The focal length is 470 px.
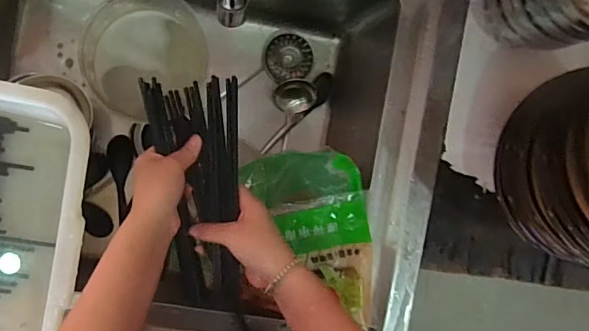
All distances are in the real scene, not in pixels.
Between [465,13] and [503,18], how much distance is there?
58 mm

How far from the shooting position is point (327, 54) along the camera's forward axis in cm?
75.0

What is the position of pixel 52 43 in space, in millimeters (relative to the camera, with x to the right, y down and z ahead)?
(-358, -181, 650)

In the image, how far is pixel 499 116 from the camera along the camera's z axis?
0.612 meters

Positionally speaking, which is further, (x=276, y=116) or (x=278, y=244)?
(x=276, y=116)

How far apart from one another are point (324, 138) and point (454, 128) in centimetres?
20.1

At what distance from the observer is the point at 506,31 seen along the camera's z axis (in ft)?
1.853

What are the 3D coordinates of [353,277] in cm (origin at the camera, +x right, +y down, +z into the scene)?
(6.1, 12.7, 54.5)

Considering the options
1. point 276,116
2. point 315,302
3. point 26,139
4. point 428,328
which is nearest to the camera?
point 315,302

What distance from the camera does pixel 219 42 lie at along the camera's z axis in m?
0.710

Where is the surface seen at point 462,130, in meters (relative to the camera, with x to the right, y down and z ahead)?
(0.187, -0.038, 0.600)

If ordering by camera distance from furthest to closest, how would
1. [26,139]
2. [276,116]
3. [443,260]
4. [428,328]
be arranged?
[428,328] > [276,116] > [443,260] > [26,139]

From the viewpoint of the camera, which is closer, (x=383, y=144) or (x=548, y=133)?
(x=548, y=133)

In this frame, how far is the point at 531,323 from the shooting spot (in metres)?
1.457

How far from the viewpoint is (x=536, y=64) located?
624 mm

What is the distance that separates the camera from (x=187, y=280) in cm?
50.1

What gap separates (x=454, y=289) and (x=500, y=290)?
0.127 metres

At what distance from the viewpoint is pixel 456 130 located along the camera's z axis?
0.598 m

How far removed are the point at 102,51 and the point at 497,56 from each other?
0.507 m

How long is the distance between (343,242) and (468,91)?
0.754 feet

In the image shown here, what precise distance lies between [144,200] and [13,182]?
17.3 cm

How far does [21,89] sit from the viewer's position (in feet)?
1.304

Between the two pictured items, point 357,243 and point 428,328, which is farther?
point 428,328
